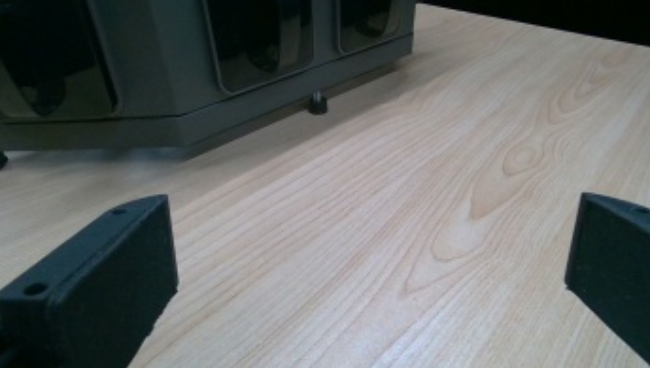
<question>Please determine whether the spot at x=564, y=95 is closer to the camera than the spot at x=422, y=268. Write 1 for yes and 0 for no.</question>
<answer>0</answer>
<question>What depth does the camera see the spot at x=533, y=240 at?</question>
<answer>8.2 inches</answer>
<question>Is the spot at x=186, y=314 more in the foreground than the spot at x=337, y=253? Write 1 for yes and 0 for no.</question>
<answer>1</answer>
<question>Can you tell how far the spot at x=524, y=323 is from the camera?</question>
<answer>6.6 inches</answer>
